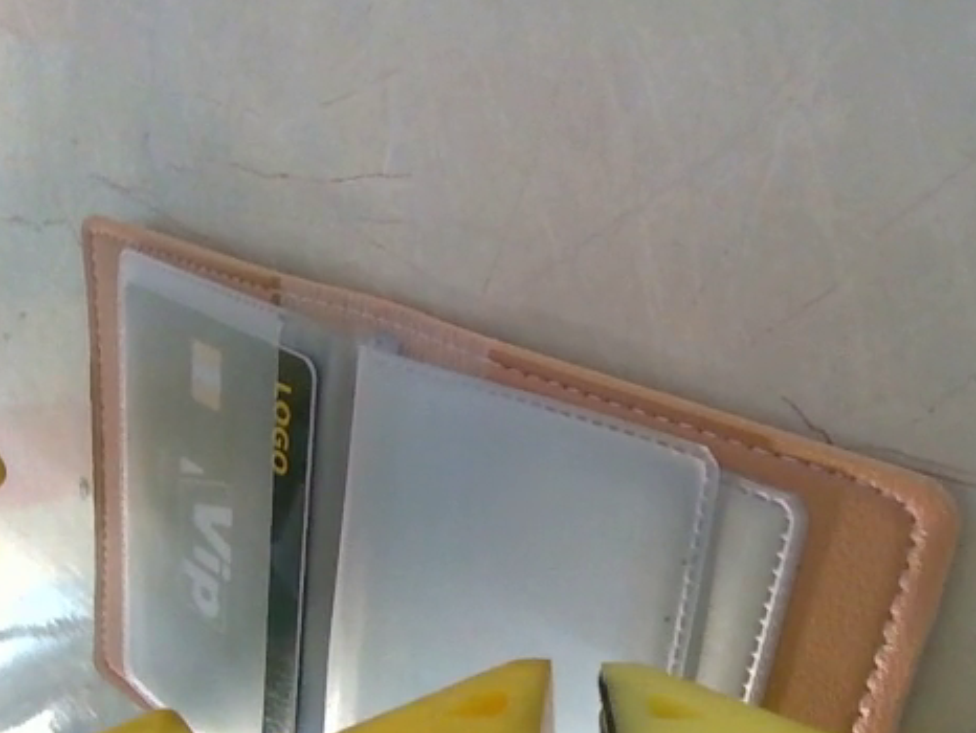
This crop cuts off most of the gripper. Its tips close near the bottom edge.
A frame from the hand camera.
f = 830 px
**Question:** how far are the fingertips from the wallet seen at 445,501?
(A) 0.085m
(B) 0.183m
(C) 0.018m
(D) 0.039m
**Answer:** D

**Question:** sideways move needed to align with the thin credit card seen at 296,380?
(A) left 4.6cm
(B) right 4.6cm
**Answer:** A

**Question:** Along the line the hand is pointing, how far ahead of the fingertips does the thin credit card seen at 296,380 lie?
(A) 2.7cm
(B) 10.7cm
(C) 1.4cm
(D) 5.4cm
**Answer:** D

